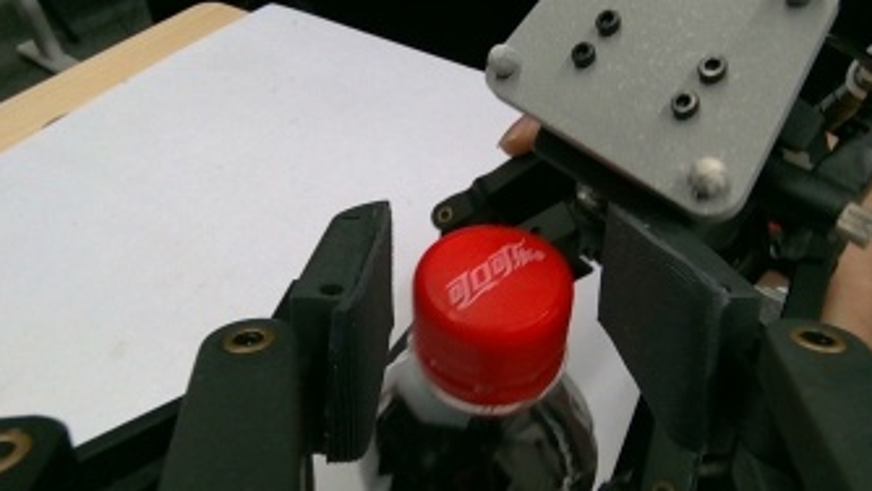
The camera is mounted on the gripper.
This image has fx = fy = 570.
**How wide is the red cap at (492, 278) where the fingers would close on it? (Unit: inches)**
Something like 1.1 in.

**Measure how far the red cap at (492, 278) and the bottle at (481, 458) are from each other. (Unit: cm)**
Approximately 4.5 cm.

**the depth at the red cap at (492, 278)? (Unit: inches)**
4.2 in from the camera.

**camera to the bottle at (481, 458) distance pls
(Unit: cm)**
Around 12.6 cm.

